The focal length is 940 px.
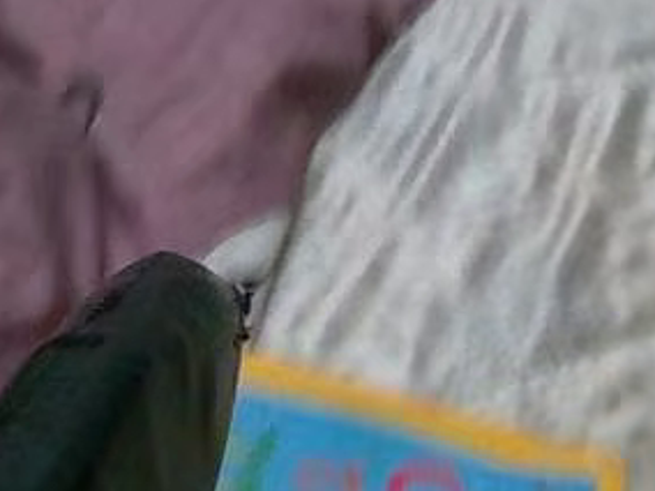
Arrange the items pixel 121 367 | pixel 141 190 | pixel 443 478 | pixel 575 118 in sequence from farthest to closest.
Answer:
pixel 575 118 → pixel 141 190 → pixel 443 478 → pixel 121 367

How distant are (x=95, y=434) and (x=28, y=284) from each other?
0.259 metres

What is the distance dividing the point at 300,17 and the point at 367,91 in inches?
1.96

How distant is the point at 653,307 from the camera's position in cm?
37.0

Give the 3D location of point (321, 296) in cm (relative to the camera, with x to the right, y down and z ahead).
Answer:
(-0.1, 2.0, 36.6)

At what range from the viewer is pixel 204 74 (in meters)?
0.411

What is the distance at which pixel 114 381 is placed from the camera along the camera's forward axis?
7.3cm

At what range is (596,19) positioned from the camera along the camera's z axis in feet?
1.865

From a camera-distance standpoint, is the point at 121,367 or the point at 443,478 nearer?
the point at 121,367

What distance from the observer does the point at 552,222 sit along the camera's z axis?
40.8 cm

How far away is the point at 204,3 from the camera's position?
470 millimetres

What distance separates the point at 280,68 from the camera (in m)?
0.420

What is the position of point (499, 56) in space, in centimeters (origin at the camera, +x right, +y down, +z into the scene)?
(9.7, -10.6, 52.1)

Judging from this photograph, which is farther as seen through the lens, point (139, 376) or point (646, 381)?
point (646, 381)

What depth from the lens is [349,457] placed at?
292 millimetres

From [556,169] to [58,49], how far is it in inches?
8.94

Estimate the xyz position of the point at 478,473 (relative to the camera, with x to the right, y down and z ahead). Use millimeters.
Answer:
(48, 73, 293)

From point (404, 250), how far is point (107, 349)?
31.6 cm

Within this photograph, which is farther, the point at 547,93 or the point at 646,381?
the point at 547,93

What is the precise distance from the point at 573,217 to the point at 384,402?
150 mm

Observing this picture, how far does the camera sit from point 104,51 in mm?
434

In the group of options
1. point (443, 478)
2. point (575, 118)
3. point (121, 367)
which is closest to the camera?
point (121, 367)

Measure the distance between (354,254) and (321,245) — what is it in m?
0.014
